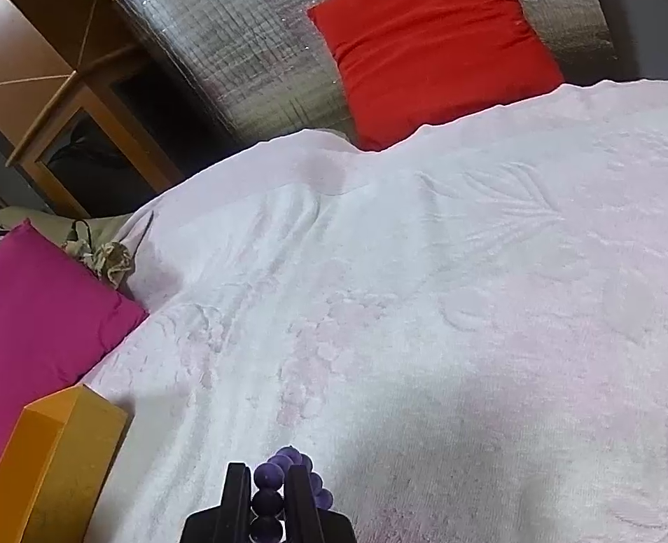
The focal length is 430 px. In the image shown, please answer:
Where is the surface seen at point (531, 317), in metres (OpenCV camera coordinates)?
(0.129, 0.024, 0.258)

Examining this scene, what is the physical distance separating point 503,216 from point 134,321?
1.833 feet

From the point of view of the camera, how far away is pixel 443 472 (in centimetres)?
20.8

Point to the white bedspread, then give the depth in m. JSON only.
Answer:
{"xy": [463, 290], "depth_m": 0.307}

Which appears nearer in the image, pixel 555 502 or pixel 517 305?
pixel 555 502

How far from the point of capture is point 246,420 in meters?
0.318

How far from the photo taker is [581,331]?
9.13 inches

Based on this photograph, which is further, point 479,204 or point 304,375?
point 479,204

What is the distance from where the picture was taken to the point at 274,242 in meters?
0.561

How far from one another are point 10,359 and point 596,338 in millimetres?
730

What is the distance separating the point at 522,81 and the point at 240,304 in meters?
0.586

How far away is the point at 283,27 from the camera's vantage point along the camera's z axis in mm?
891

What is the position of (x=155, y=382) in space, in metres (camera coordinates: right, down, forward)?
(-0.196, 0.120, 0.434)

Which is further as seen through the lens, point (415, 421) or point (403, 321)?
point (403, 321)

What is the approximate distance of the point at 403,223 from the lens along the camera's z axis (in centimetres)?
43.0

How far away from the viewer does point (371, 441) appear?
0.247 metres

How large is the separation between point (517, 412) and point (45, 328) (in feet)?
2.165

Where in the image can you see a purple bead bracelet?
[266, 532]

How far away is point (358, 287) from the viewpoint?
0.379 metres
